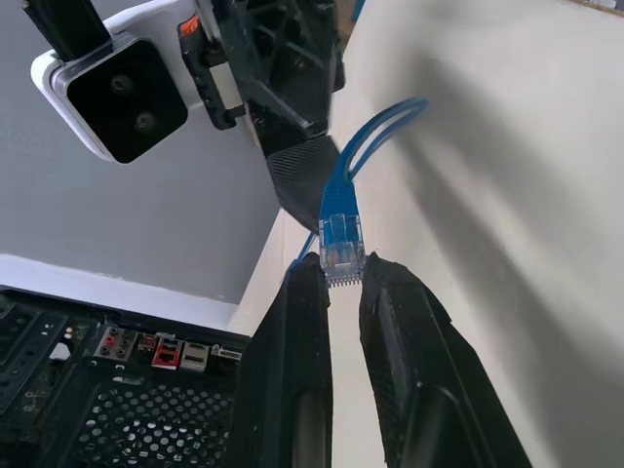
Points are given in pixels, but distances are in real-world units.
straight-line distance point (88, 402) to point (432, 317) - 27 centimeters
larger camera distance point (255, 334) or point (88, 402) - Point (88, 402)
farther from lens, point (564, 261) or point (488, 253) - Point (488, 253)
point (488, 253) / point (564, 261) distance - 4 centimeters
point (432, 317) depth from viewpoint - 7 centimeters
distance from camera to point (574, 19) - 16 centimeters
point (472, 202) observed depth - 18 centimeters
